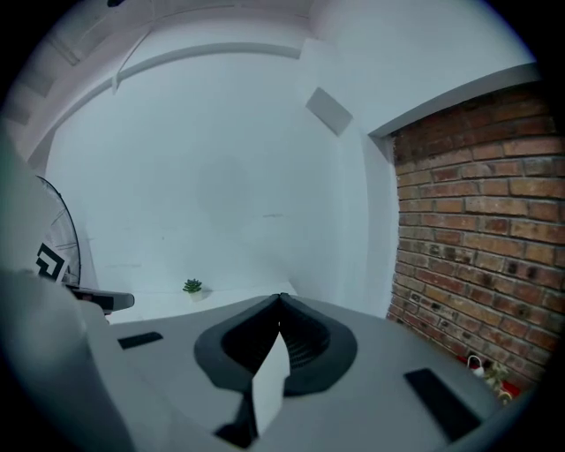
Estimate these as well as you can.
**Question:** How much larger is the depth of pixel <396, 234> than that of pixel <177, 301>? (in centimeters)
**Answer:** 10.7

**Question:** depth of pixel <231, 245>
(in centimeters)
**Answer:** 50.8

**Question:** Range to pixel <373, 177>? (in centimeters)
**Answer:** 46.9

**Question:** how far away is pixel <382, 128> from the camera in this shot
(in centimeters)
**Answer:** 38.8

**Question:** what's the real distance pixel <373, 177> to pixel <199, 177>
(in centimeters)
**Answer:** 70.2

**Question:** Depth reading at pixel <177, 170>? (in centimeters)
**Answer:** 42.6

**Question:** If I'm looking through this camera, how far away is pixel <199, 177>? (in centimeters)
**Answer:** 45.2

